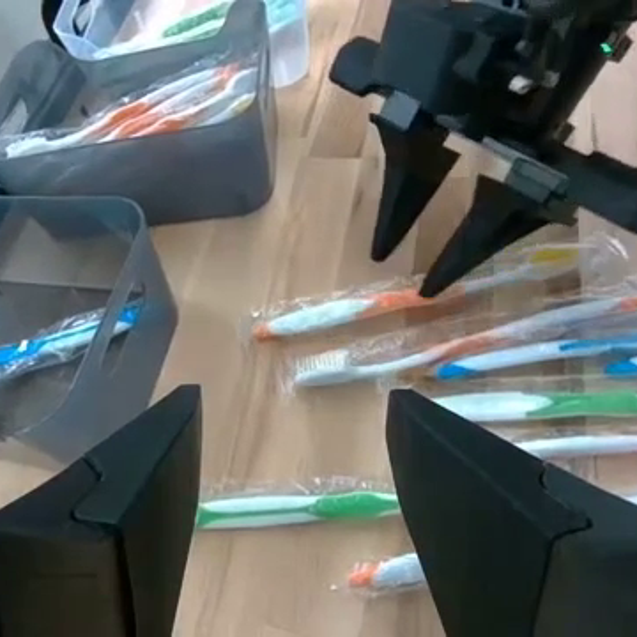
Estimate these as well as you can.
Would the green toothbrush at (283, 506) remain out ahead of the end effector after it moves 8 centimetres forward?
Yes.
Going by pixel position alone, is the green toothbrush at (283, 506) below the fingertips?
Yes.
